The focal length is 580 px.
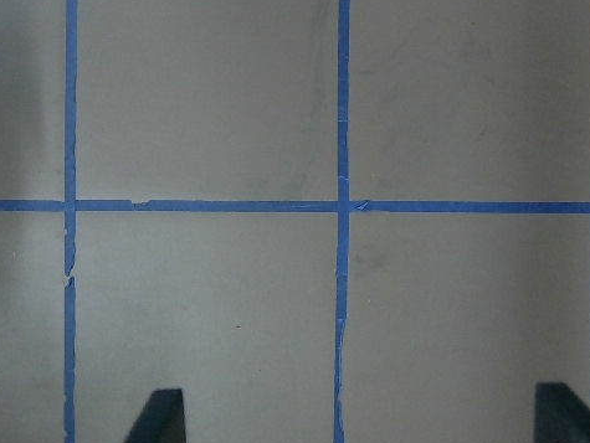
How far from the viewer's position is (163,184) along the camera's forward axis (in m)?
0.517

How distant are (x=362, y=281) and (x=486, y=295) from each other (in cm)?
11.2

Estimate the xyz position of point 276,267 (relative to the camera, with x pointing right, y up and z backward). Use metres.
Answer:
(-0.017, -0.041, -0.520)

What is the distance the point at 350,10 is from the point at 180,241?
0.255 metres

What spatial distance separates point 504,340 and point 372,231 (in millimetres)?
155

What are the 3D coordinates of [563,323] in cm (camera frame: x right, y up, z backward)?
(24.2, -9.2, -51.7)

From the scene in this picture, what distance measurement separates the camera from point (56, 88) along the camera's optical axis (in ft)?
1.681

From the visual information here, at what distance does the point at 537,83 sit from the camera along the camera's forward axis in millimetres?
501

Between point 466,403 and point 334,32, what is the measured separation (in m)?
0.354

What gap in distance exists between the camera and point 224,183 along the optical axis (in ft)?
1.691

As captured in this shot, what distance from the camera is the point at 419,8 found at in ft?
1.637

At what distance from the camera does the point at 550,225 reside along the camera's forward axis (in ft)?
1.676

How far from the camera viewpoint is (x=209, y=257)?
521 millimetres

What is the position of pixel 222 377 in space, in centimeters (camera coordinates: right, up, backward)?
(-6.5, -14.1, -52.9)

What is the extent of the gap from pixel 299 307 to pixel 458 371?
15.5 centimetres

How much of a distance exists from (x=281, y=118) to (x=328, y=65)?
0.063 m

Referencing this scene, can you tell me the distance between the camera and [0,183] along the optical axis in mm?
520

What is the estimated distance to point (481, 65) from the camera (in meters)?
0.501
